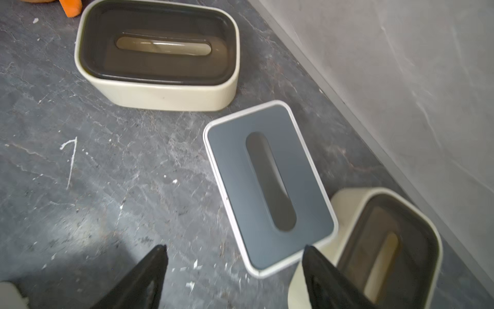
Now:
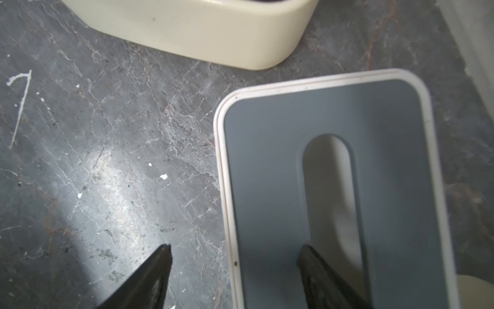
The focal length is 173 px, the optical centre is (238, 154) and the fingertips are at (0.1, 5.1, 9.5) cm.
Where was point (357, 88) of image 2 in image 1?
[262, 111]
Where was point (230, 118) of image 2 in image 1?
[210, 135]
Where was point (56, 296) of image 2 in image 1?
[114, 280]
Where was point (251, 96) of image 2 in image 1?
[218, 123]
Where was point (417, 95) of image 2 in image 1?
[287, 110]
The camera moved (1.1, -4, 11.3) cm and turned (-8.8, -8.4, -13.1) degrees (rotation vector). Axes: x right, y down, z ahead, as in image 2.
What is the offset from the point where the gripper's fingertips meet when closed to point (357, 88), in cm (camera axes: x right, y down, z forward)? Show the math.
Match in image 1: (262, 111)
Lens distortion: small
Corrected for the turn = (262, 111) rotated by (8.8, 8.4, 13.1) degrees = (304, 90)
Parallax in x = 304 - 357 = -53 px
Pixels from centre = 304 - 238 = 66 px
Depth = (focal length × move right - pixels from centre × move ahead) / parallax = (173 × 1.1 - 66 × 11.3) / (-53) = (190.3 - 745.8) / (-53) = -555.5 / (-53) = 10.5 cm
Right of the camera ≈ 7.2 cm
Down from the camera ≈ -3.8 cm
Offset = (right, down, depth) - fingertips = (7.2, -3.8, 10.5) - (0.1, 5.1, 9.5) = (7.1, -8.9, 1.0) cm
Between the fingers? no
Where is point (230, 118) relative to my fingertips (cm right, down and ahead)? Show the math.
Match in image 1: (210, 135)
Lens distortion: small
Corrected for the turn = (210, 135) rotated by (8.8, 8.4, 13.1) degrees = (243, 105)
Parallax in x = 243 - 230 = 13 px
Pixels from centre = 243 - 238 = 5 px
Depth = (focal length × move right - pixels from centre × move ahead) / parallax = (173 × 1.1 - 5 × 11.3) / 13 = (190.3 - 56.5) / 13 = 133.8 / 13 = 10.3 cm
Right of the camera = (x - centre x) × depth / focal length = (230 - 238) × 10.3 / 173 = -0.5 cm
Down from the camera = (y - centre y) × depth / focal length = (118 - 154) × 10.3 / 173 = -2.1 cm
Offset = (right, down, depth) - fingertips = (-0.5, -2.1, 10.3) - (0.1, 5.1, 9.5) = (-0.6, -7.2, 0.8) cm
Between the fingers? no
